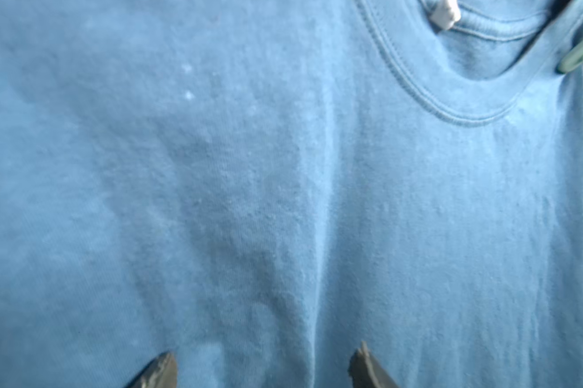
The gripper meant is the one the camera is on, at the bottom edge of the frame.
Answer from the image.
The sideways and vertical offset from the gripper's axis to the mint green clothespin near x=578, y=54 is 0.197 meters to the right and 0.081 meters up.
